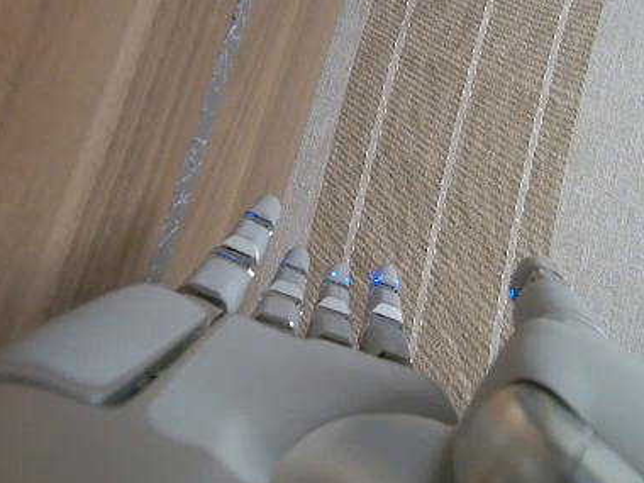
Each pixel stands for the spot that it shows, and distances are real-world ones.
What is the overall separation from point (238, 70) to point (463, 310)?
1.169 ft

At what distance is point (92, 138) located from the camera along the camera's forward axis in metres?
0.160

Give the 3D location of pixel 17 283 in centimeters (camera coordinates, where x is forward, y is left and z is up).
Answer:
(14.7, 10.1, -1.4)

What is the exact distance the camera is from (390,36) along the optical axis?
1.665ft

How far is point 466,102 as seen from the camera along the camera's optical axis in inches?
19.22

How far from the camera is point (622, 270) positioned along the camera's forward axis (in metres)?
0.447

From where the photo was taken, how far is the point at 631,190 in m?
0.458

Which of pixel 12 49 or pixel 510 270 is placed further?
pixel 510 270

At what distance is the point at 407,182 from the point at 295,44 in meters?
0.203

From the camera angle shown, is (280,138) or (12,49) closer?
(12,49)

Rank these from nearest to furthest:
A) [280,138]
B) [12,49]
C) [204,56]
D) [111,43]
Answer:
[12,49] < [111,43] < [204,56] < [280,138]

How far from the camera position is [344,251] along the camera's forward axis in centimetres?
47.7

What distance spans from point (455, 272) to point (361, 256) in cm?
12.2

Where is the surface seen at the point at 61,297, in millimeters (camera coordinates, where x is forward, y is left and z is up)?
(168, 101, -21)

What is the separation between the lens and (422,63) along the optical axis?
49.9 centimetres

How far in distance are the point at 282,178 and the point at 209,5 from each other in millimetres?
252

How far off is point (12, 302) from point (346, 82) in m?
0.440

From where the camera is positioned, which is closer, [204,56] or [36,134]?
[36,134]

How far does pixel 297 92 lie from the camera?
1.375 ft

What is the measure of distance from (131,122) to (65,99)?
3.6 centimetres

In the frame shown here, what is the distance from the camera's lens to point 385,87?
499 millimetres

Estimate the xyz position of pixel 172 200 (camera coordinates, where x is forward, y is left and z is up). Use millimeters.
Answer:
(231, 82, 21)

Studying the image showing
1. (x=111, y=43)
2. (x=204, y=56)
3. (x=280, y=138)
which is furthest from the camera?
(x=280, y=138)
